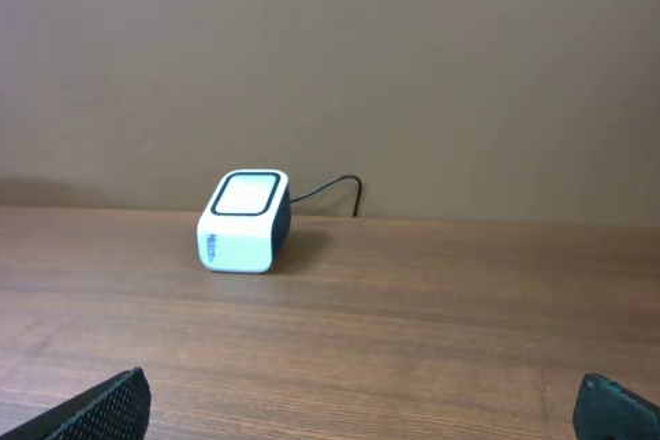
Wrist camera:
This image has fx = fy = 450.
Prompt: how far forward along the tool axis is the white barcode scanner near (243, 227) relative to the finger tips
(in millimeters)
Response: Around 376 millimeters

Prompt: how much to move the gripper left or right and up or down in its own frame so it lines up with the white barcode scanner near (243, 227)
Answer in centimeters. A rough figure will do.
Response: 13 centimeters left and 13 centimeters down

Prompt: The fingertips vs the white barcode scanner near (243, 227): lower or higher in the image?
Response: Lower

